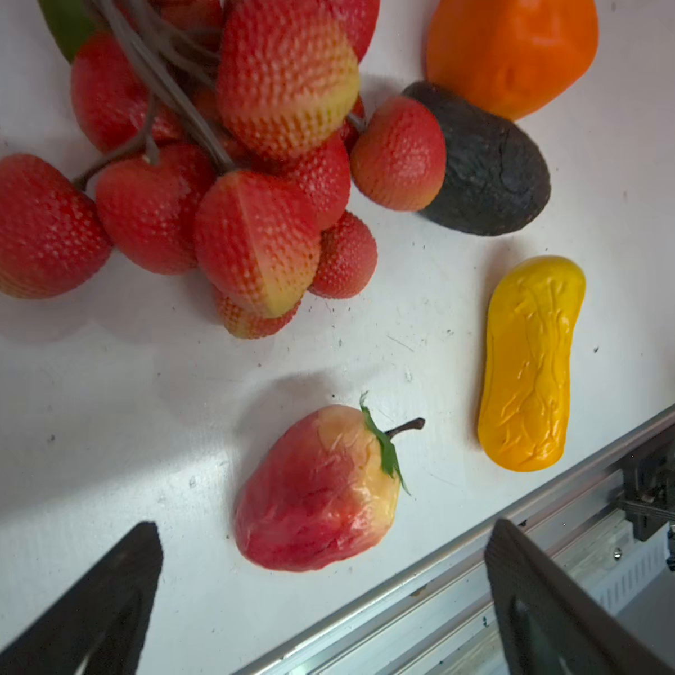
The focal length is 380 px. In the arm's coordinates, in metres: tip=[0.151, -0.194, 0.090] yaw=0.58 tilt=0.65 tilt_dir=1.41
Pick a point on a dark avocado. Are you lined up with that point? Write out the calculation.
Dark avocado: pixel (496, 188)
Going straight down, the gripper lands at: (226, 453)
Error right in the picture ≈ 0.114 m
Error up in the picture ≈ 0.113 m
Picture right, in the arm's axes = (cos(yaw), sin(yaw)) = (cos(0.58), sin(0.58)) = (0.836, 0.548)
Picture up, in the arm's axes = (-sin(yaw), cos(yaw)) = (-0.548, 0.836)
Move = error right × picture right + error up × picture up = 0.114 × (0.836, 0.548) + 0.113 × (-0.548, 0.836) = (0.033, 0.157) m
Target = tip + move = (0.151, -0.194) + (0.033, 0.157) = (0.184, -0.037) m
Length of the move = √(0.033² + 0.157²) = 0.160 m
Lined up (within 0.02 m)? 0.160 ≥ 0.02, so no
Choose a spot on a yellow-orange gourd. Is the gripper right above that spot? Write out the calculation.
Yellow-orange gourd: pixel (537, 298)
Going straight down, the gripper lands at: (226, 453)
Error right in the picture ≈ 0.171 m
Error up in the picture ≈ 0.068 m
Picture right, in the arm's axes = (cos(yaw), sin(yaw)) = (cos(0.58), sin(0.58)) = (0.836, 0.548)
Picture up, in the arm's axes = (-sin(yaw), cos(yaw)) = (-0.548, 0.836)
Move = error right × picture right + error up × picture up = 0.171 × (0.836, 0.548) + 0.068 × (-0.548, 0.836) = (0.106, 0.151) m
Target = tip + move = (0.151, -0.194) + (0.106, 0.151) = (0.257, -0.043) m
Length of the move = √(0.106² + 0.151²) = 0.184 m
Lined up (within 0.02 m)? 0.184 ≥ 0.02, so no
